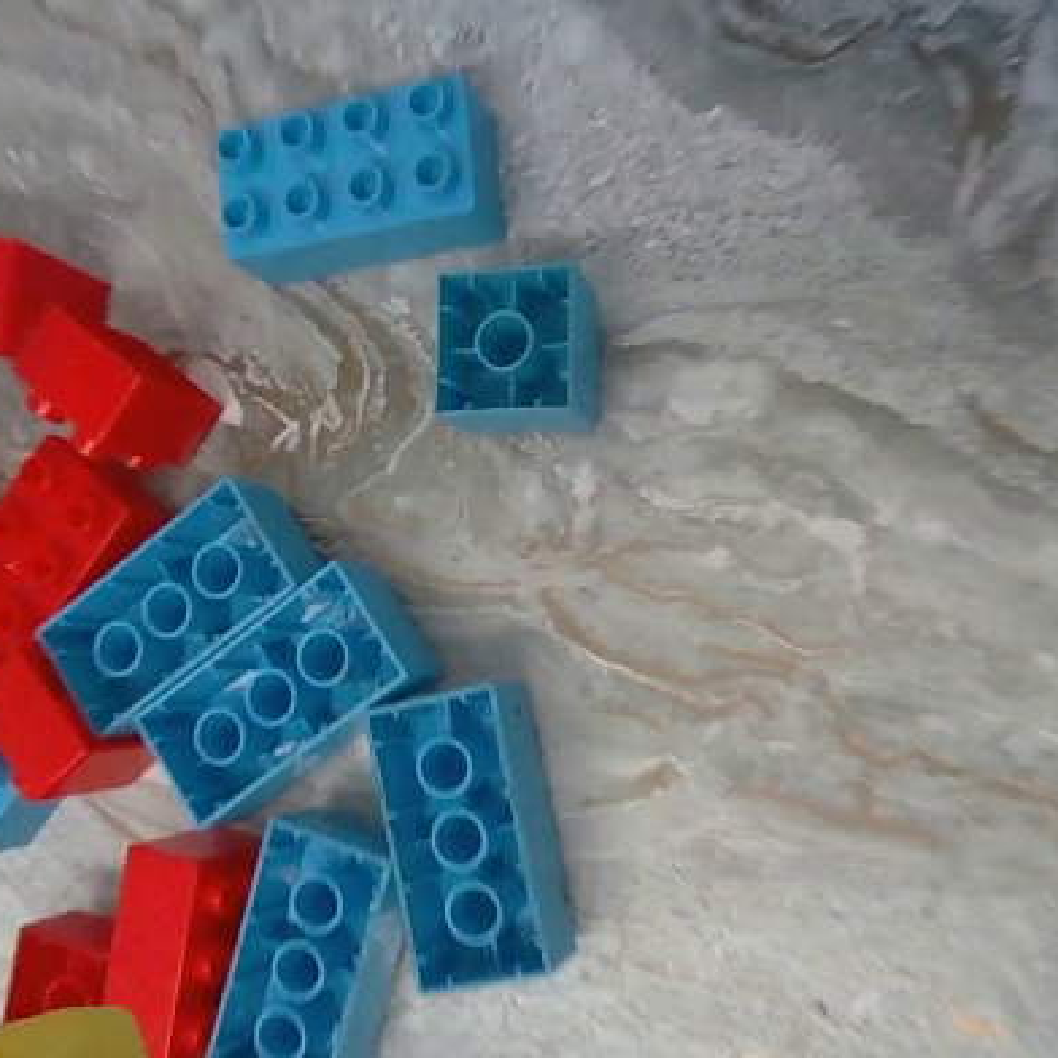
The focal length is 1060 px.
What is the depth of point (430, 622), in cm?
25.4
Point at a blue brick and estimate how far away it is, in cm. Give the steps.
Pixel: (473, 832)
Opposite edges: (446, 692), (500, 981)
Span in the image = sqrt((500 - 446)^2 + (981 - 692)^2) = 294 px
Actual span: about 6.4 cm
Distance = focal length * actual span / span in the image = 1060 * 6.4 / 294 = 23.1 cm
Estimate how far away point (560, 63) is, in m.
0.249
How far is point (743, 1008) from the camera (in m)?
0.236
